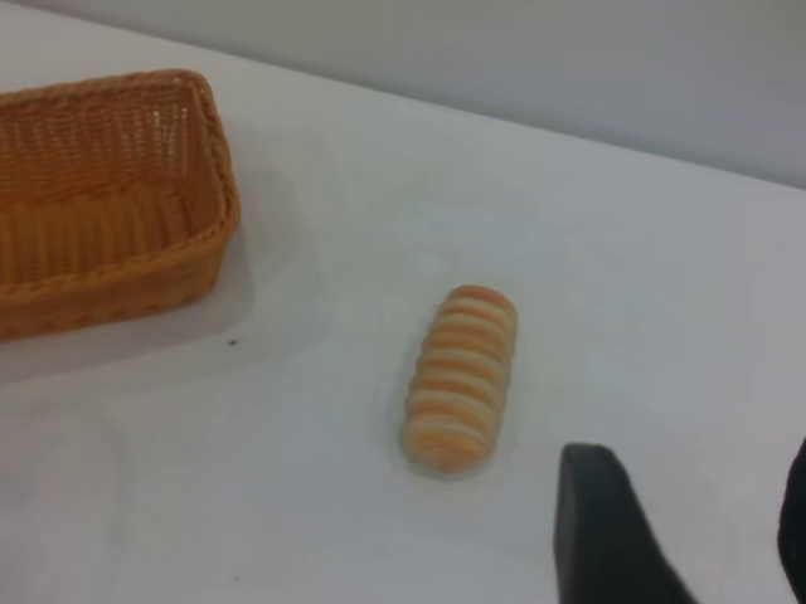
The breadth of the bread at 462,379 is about 65 millimetres.
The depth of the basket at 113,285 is 499 millimetres.
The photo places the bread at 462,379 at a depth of 505 millimetres.
